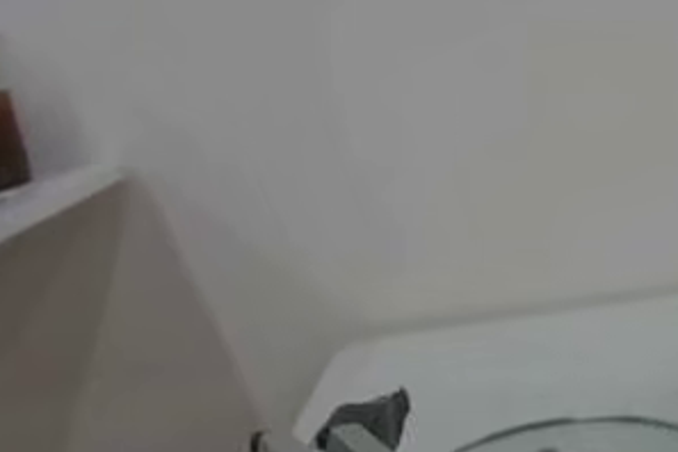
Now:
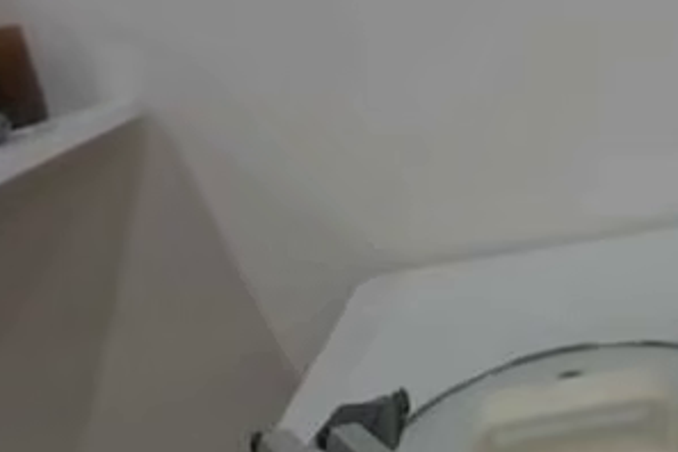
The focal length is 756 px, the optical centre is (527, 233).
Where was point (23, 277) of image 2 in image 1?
out of view
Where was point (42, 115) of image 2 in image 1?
[25, 177]
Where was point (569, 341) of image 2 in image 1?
[548, 414]
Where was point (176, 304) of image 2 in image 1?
[154, 366]
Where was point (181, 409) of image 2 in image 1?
out of view
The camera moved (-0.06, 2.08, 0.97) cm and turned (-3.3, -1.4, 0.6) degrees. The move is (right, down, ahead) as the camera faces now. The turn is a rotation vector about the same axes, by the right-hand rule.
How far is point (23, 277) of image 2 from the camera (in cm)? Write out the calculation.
Match in image 1: out of view, so can't triangulate
Estimated depth ≈ 75.7 cm
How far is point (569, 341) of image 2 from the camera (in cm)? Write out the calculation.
Match in image 1: (548, 414)
Lens distortion: small
Without the rotation = (548, 414) rotated by (3.3, 1.4, -0.6) degrees = (568, 368)
Disparity in y = 368 − 341 = 27 px
Pixels from centre = 368 − 233 = 135 px
Depth = (focal length × move down − pixels from centre × move ahead) ÷ disparity = (756 × 2.08 − 135 × 0.97) ÷ 27 = (1572.48 − 130.95) ÷ 27 = 1441.53 ÷ 27 = 53.4 cm
